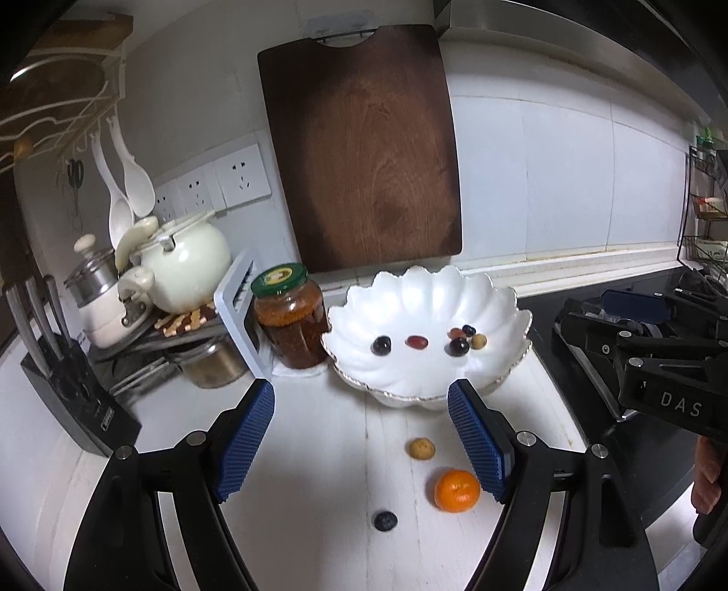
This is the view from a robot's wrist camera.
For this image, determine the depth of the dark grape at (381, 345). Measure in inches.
15.6 in
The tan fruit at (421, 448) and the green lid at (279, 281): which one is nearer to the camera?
the tan fruit
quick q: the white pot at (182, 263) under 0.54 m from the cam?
yes
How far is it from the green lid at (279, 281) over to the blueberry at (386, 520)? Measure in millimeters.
309 mm
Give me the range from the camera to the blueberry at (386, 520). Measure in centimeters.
20.8 cm
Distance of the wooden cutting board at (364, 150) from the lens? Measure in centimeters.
35.8 cm
